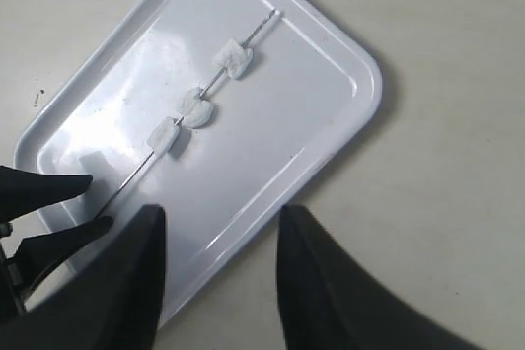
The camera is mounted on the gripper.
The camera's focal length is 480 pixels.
In image coordinates, the thin straight grey metal skewer at (257,32) lies on the following side of the gripper: right.
to line up with the gripper, the tray at (309,91) should go in the frame to the left.
For the tray at (309,91) versus the thin straight grey metal skewer at (257,32) in the camera frame, the vertical direction is down.
